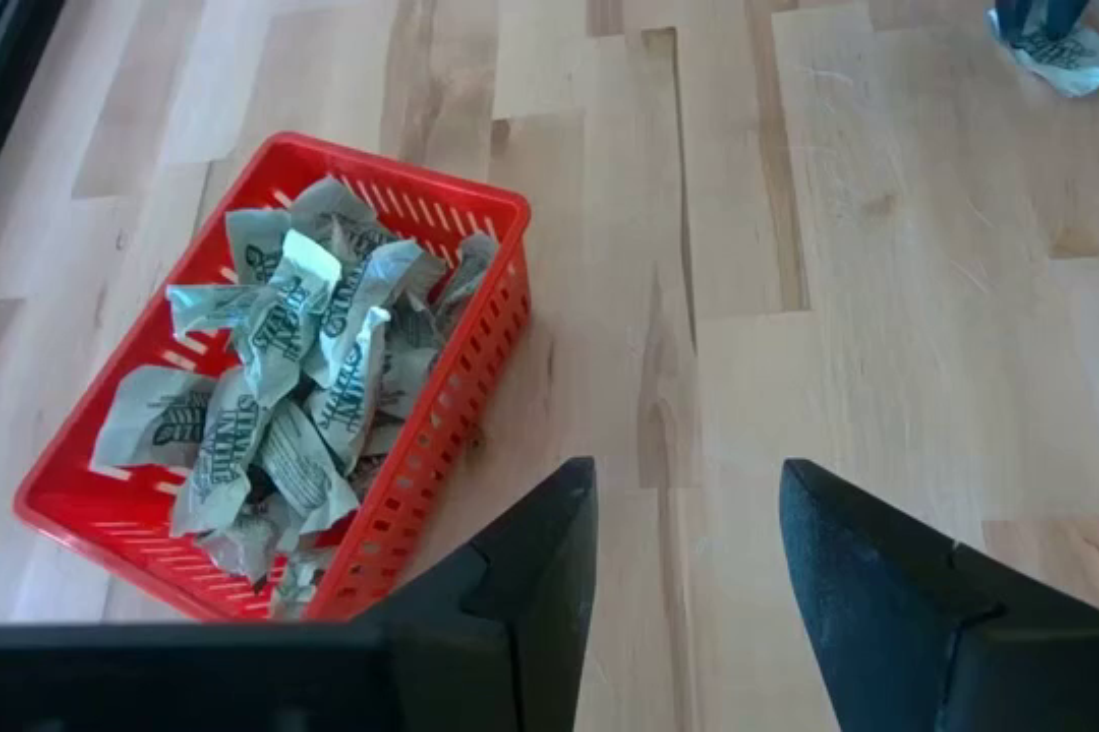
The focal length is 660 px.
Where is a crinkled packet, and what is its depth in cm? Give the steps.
Location: (151, 434)
Endpoints: (143, 463), (168, 369)
Size in the image = √((168 - 143)² + (463 - 369)²) = 97 px
Real size ≈ 3.1 cm
Depth = focal length · real size / size in the image = 660 · 3.1 / 97 = 21.1 cm
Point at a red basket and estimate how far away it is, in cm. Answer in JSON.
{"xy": [98, 507], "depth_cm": 21.1}
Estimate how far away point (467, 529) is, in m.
0.233
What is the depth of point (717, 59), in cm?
29.6
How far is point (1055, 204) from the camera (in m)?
0.245
